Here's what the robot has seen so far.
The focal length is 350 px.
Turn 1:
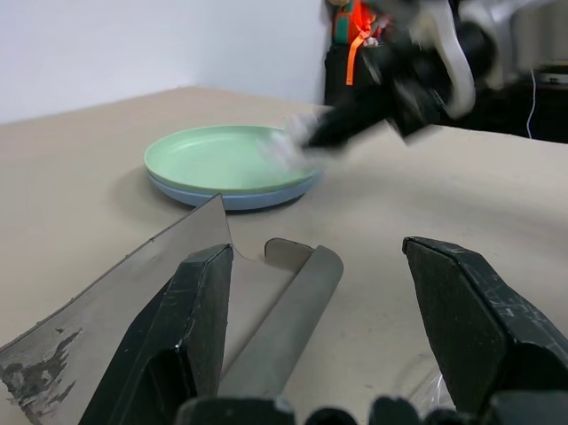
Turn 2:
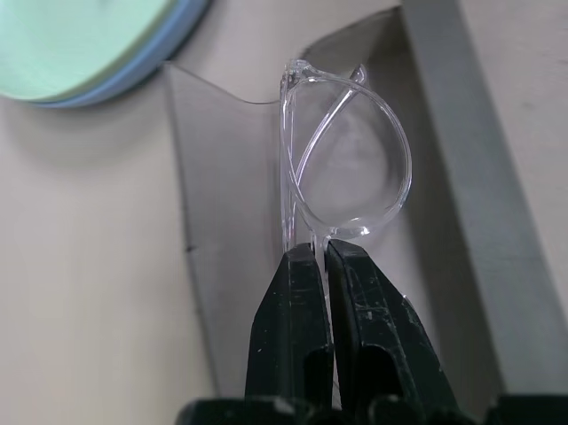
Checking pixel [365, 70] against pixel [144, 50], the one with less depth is pixel [365, 70].
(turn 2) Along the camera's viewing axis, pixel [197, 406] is 5 cm out.
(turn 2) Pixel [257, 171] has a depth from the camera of 14 cm.
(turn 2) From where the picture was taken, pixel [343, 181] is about 12 cm away.
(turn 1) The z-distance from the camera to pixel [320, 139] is 25 cm.
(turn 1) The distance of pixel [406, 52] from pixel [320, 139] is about 8 cm.
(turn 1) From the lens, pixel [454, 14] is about 20 cm away.
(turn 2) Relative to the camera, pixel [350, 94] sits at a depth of 13 cm.
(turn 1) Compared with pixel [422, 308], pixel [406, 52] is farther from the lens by 13 cm.
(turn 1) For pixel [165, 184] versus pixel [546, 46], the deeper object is pixel [165, 184].
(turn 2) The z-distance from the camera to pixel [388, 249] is 13 cm.
